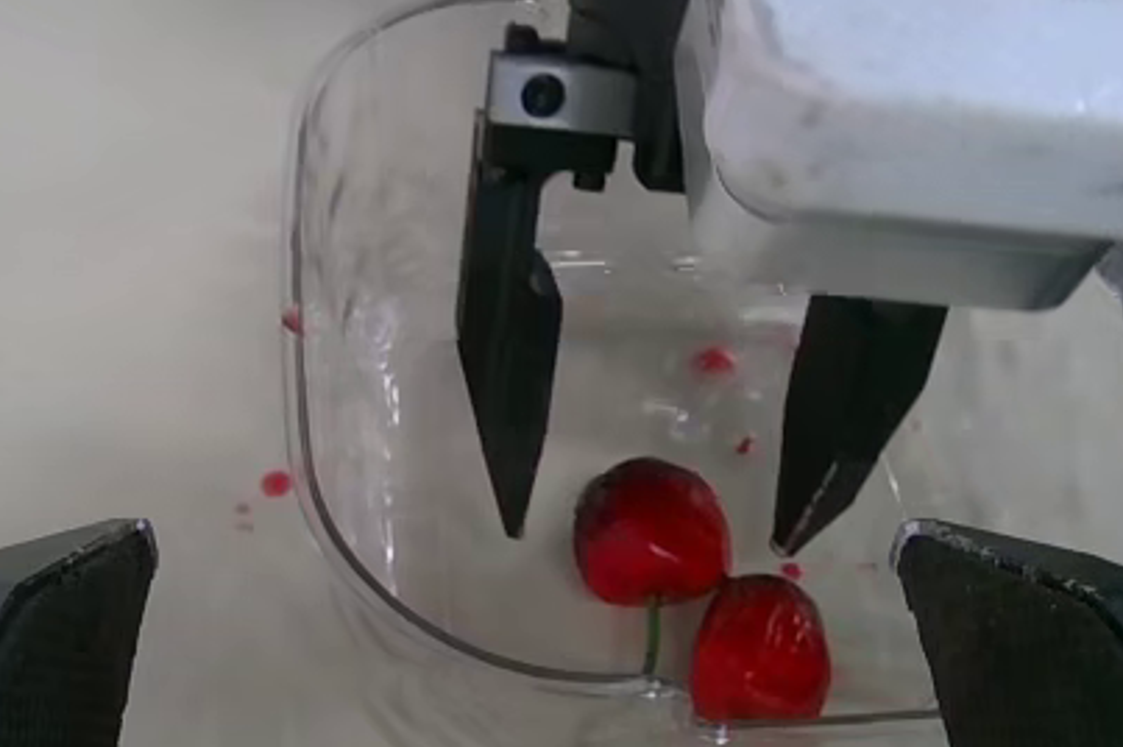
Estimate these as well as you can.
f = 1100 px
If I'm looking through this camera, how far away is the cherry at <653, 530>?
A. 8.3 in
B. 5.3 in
A. 8.3 in
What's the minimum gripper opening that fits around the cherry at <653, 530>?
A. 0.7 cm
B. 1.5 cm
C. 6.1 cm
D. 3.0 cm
D. 3.0 cm
